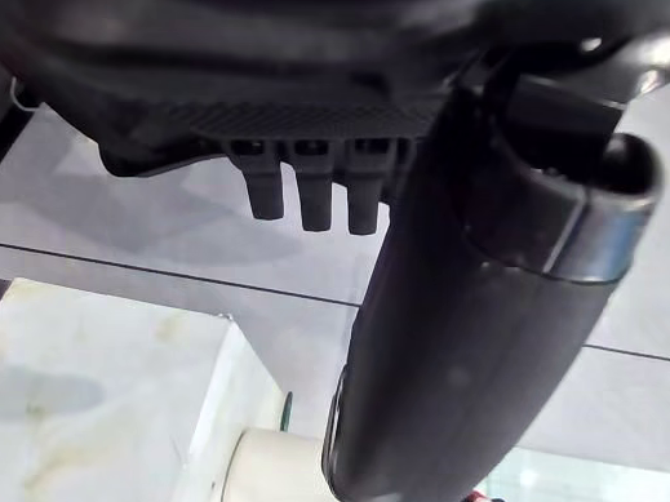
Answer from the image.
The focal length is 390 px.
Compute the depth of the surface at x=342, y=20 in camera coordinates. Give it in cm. 4.3
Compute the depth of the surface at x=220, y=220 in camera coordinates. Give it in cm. 83.0
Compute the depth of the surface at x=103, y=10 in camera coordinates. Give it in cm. 4.6
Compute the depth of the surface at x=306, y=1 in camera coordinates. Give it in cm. 4.2
